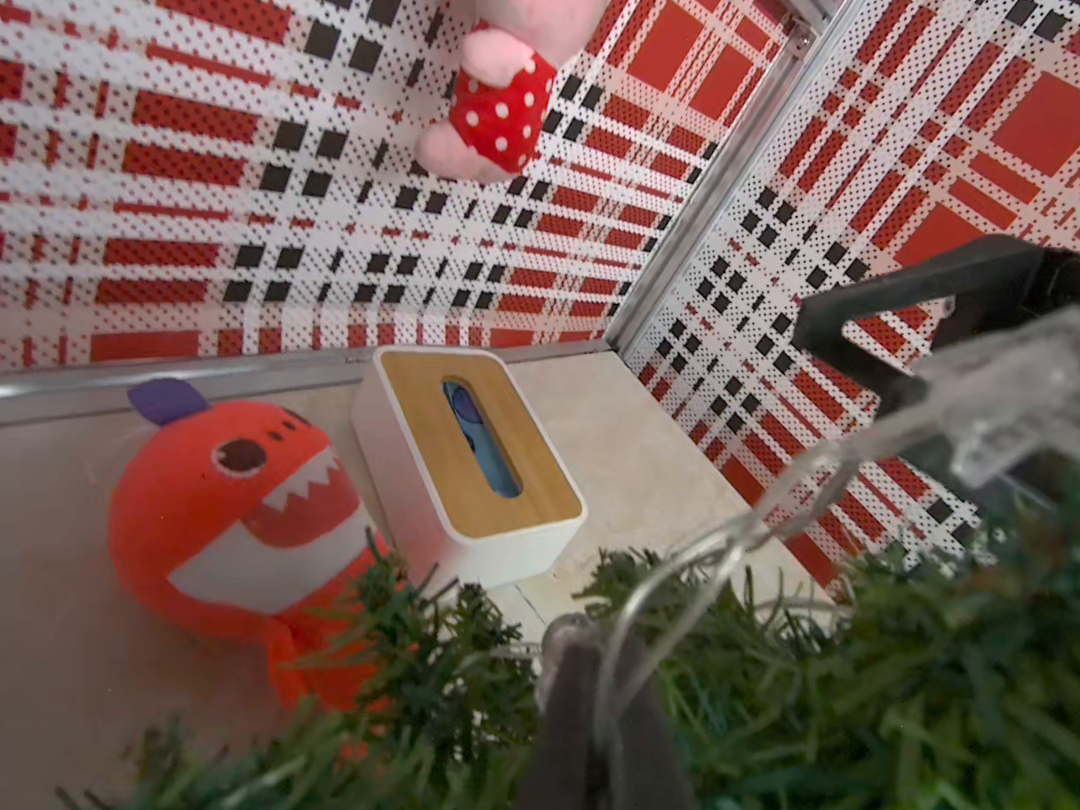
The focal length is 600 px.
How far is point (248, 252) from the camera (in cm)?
46.1
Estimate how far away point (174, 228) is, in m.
0.41
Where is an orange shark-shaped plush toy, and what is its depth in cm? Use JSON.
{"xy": [242, 526], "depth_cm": 28.2}
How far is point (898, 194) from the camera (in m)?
0.67
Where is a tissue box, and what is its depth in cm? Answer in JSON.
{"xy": [491, 537], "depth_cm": 39.2}
